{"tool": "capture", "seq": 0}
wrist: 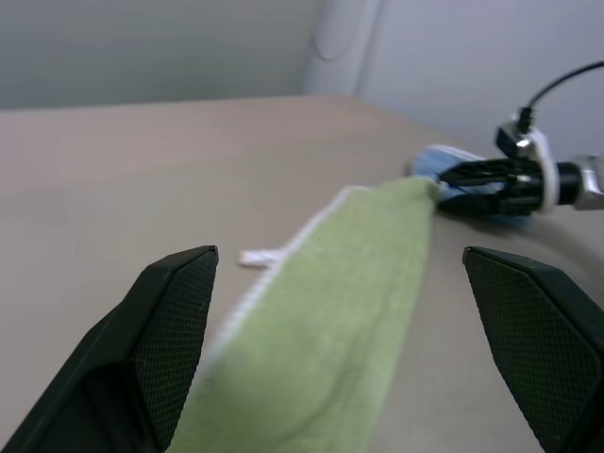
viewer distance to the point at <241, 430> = 179 mm.
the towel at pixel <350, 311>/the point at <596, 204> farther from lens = The point at <596, 204>.
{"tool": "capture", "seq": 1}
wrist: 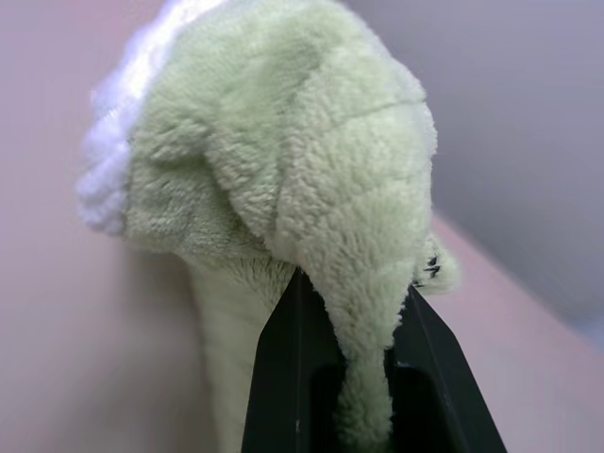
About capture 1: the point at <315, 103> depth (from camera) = 65 mm.
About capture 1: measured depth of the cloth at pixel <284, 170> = 67 mm.
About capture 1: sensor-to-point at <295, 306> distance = 64 mm.
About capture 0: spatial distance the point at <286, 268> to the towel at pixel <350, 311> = 58 mm.
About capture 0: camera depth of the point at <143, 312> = 64 mm.
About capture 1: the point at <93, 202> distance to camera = 87 mm.
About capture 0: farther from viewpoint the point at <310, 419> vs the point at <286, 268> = The point at <286, 268>.
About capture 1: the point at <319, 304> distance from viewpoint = 65 mm.
